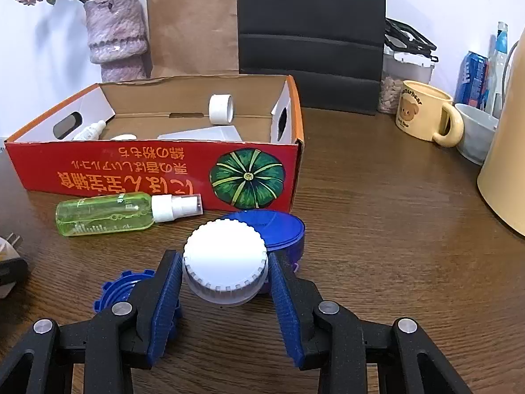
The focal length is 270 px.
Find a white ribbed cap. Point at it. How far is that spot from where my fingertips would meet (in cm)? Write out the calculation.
Where the fingertips would meet: at (227, 260), depth ~ 12.9 cm
White ribbed cap: at (224, 252), depth ~ 11.4 cm
Forward = object depth - fingertip depth = 11.4 - 12.9 = -1.5 cm
Right of the fingertips ~ -0.1 cm
Down from the fingertips ~ -0.8 cm
Total distance = sqrt(forward**2 + right**2 + down**2) = sqrt((-1.5)**2 + (-0.1)**2 + (-0.8)**2) = 1.7 cm
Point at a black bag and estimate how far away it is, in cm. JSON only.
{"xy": [311, 17], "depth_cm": 36.9}
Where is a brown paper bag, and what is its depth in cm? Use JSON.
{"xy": [192, 21], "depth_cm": 45.9}
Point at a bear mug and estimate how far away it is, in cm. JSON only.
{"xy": [425, 117], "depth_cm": 32.9}
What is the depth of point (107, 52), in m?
0.470
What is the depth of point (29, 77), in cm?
69.6
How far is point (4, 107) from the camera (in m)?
0.802
